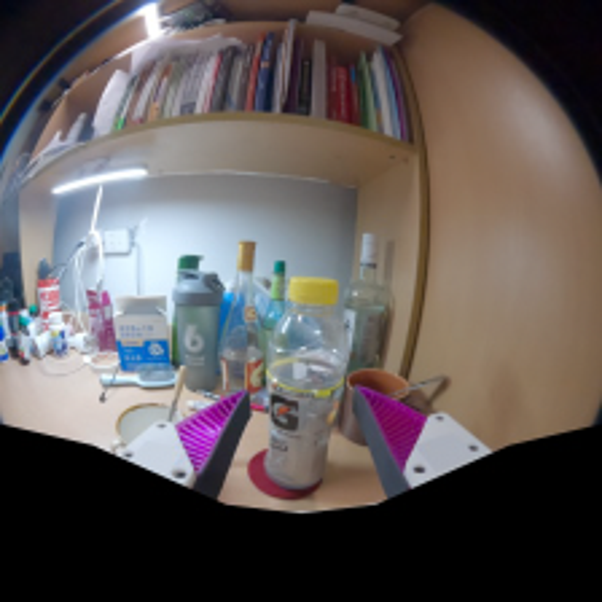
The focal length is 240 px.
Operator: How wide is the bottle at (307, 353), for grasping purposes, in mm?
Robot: Approximately 58 millimeters.
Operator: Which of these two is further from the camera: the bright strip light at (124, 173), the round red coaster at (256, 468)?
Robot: That's the bright strip light.
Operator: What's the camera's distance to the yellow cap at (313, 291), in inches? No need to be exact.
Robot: It's about 7 inches away.
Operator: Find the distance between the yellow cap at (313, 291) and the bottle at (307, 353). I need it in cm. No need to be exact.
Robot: Looks like 4 centimeters.
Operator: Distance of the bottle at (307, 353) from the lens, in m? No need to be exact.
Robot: Approximately 0.16 meters.
